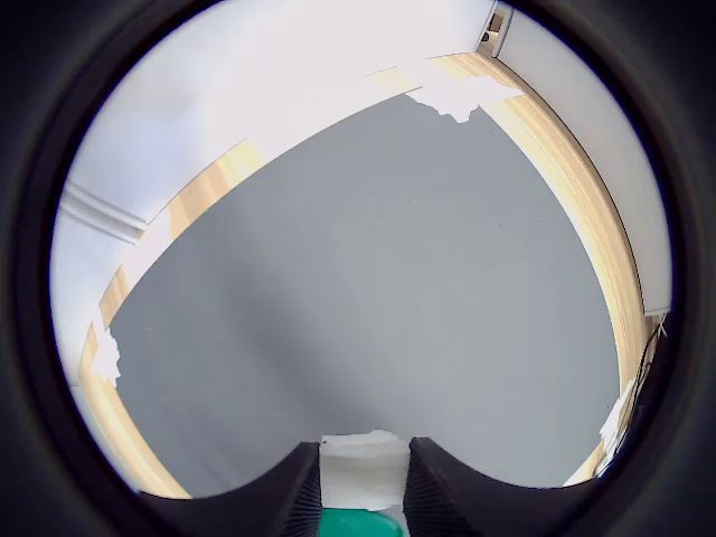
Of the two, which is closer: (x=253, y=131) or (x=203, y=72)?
(x=203, y=72)

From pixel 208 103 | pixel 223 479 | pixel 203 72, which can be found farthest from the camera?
pixel 223 479

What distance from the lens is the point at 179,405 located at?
6.14 inches

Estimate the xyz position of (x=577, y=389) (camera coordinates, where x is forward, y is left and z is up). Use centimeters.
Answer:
(15.4, -16.2, -8.4)

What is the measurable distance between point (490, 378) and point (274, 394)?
0.122 metres

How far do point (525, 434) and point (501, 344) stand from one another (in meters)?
0.075

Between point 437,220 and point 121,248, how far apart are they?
0.733 feet

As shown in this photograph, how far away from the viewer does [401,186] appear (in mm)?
173

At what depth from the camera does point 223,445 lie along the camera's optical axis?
153 mm

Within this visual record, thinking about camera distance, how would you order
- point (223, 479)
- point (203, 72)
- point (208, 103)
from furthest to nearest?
point (223, 479), point (208, 103), point (203, 72)

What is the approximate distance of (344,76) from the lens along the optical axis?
17.6cm

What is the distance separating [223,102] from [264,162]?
57 millimetres

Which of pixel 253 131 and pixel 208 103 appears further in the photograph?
pixel 253 131

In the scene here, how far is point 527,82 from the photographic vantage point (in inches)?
7.44

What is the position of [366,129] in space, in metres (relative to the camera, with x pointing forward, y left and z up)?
(0.179, -0.003, 0.093)

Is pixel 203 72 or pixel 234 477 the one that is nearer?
pixel 203 72

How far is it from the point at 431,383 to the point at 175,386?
0.533 feet

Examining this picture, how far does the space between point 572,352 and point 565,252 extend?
0.071 m

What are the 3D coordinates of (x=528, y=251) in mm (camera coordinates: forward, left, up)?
(168, -103, 16)

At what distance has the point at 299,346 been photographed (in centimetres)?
16.2

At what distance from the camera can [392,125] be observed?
0.179m

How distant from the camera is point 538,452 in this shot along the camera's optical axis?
0.148m

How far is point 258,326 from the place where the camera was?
163 mm
